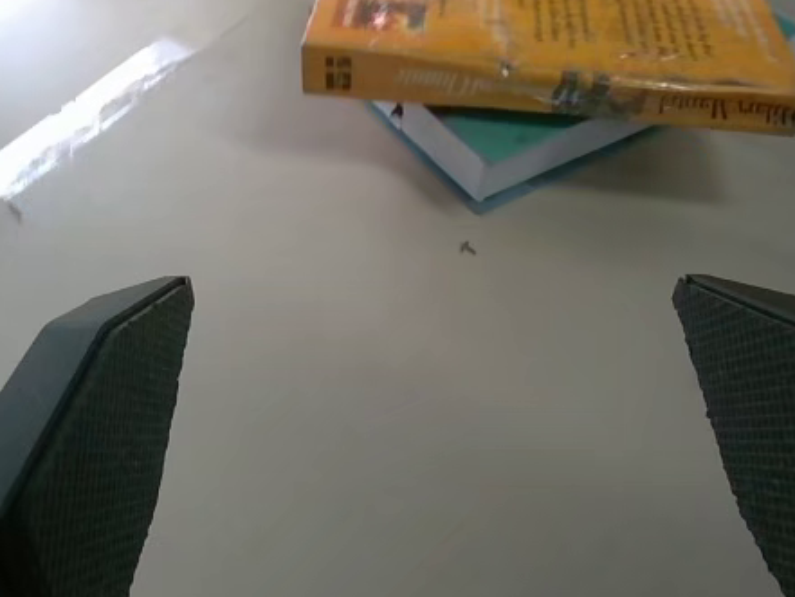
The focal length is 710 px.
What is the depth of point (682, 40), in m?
0.32
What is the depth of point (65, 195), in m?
0.31
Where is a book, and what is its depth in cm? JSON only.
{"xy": [433, 13], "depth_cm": 32.3}
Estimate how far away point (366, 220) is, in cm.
30.6
